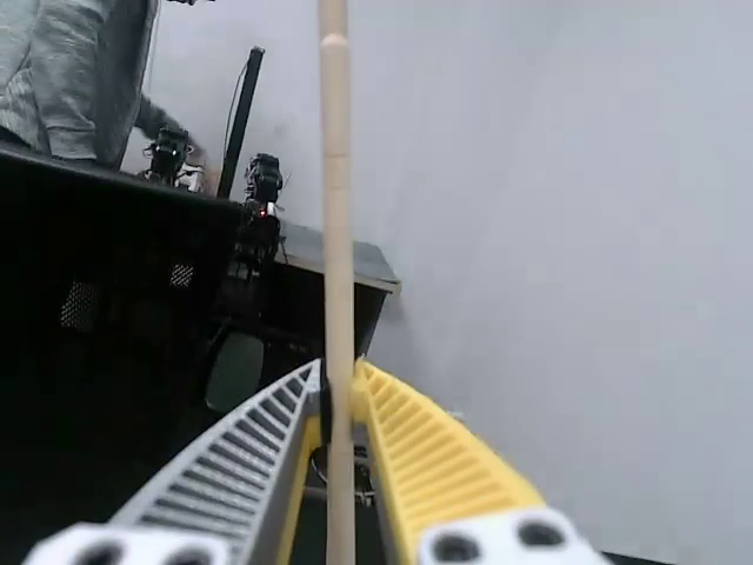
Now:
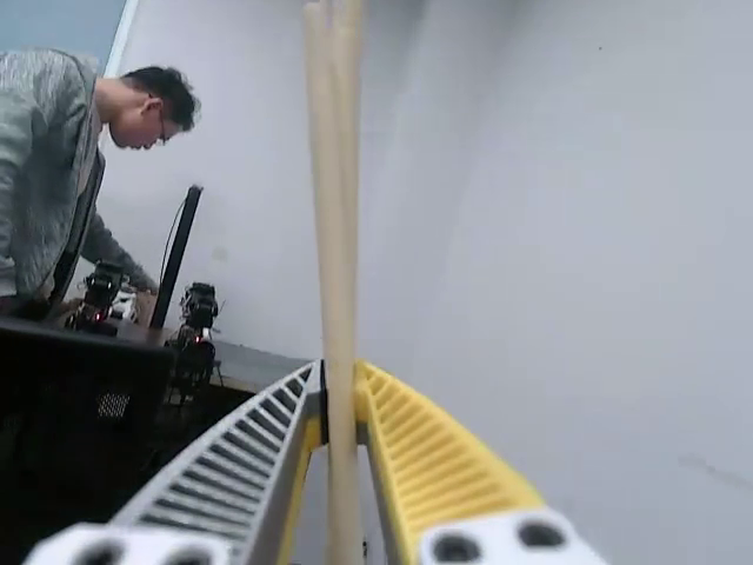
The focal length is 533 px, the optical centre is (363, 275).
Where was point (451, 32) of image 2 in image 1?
out of view
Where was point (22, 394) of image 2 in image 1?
[96, 243]
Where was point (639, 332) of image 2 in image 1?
[751, 212]
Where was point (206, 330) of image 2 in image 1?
[271, 205]
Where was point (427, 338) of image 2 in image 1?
[499, 217]
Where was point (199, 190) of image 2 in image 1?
[261, 52]
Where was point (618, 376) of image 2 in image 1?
[718, 259]
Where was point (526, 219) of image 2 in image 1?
[627, 82]
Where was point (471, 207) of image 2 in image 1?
[561, 70]
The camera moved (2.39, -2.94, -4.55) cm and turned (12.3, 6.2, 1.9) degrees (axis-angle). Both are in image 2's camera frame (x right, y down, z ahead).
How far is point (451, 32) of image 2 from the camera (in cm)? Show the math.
Match in image 1: out of view, so can't triangulate
Depth ≈ 178.1 cm
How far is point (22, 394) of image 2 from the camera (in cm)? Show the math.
Match in image 1: (96, 243)
Lens distortion: small
Corrected for the turn = (96, 243) rotated by (-12.3, -6.2, -1.9) degrees = (16, 371)
Shift in y = 371 - 394 = -23 px
Pixels from centre = 371 - 275 = 96 px
Depth = (focal length · move down - pixels from centre · move ahead) / shift = (533 · (-2.94) - 96 · (-4.55)) / (-23) = (-1567.02 - (-436.8)) / (-23) = -1130.22 / (-23) = 49.1 cm
